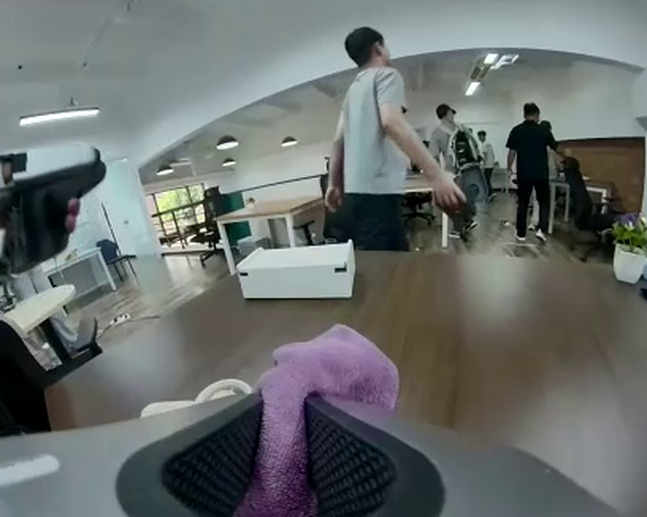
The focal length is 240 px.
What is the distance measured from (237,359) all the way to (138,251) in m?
5.990

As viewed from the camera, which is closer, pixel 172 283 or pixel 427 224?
pixel 172 283

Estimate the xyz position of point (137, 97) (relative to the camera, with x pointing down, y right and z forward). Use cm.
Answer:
(-344.5, -365.2, 357.3)

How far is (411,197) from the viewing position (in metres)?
4.096

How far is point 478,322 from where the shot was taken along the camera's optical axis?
352 millimetres

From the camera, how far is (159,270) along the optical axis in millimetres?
3757

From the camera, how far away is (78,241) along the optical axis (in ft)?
10.259

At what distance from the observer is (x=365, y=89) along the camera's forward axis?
0.963 m

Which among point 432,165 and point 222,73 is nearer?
point 432,165

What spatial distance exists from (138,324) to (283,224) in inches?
87.75

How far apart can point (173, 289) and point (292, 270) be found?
3.022m

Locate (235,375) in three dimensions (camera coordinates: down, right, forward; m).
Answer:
(0.167, -0.123, 0.304)

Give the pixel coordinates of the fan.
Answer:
(197, 398)

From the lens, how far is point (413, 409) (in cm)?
22.7

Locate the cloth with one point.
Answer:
[325,368]

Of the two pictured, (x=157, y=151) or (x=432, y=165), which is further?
(x=157, y=151)

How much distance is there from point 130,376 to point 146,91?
561.1 centimetres

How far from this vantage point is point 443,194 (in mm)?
902

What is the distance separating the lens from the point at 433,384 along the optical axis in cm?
25.6
